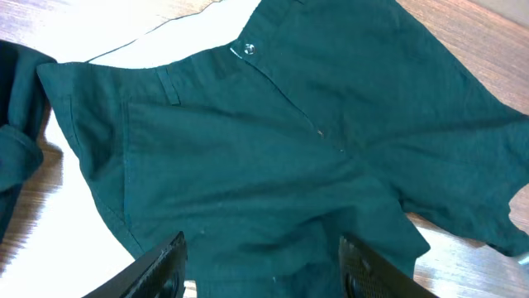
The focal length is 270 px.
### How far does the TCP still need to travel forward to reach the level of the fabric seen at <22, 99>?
18.0 centimeters forward.

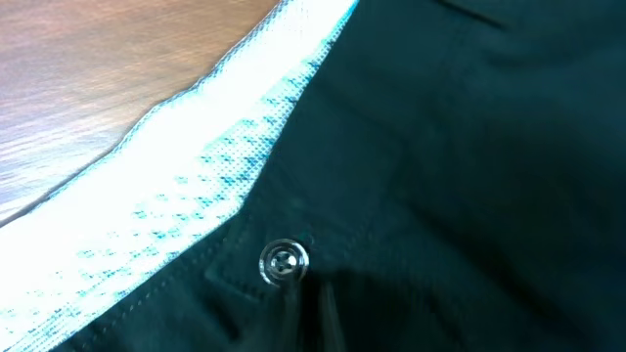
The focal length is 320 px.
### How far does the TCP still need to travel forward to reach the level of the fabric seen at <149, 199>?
2.5 centimeters forward.

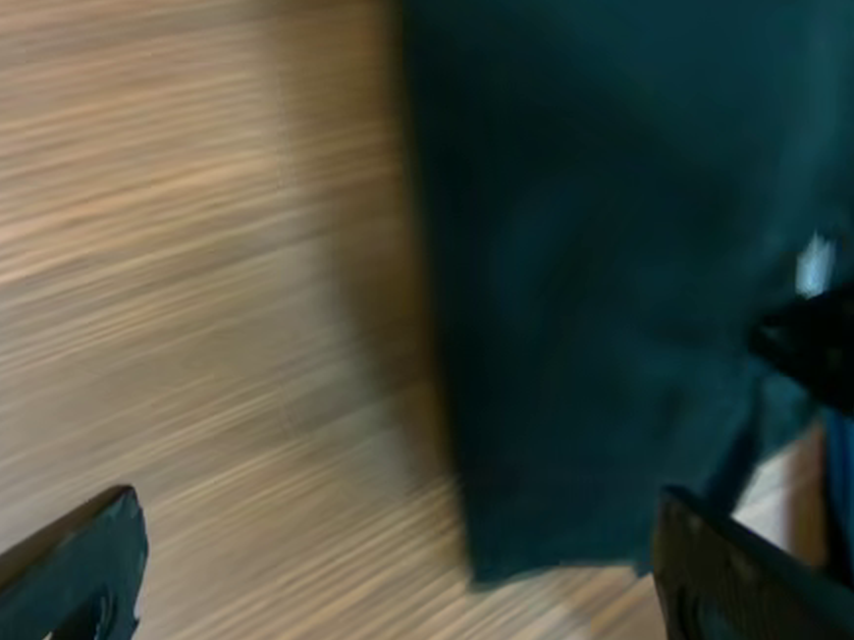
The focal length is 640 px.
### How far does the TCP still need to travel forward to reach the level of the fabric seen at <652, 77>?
21.2 centimeters forward.

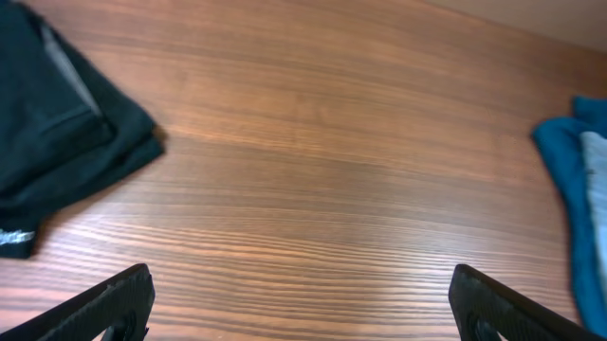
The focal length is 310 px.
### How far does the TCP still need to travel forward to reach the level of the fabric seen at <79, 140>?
22.7 centimeters forward.

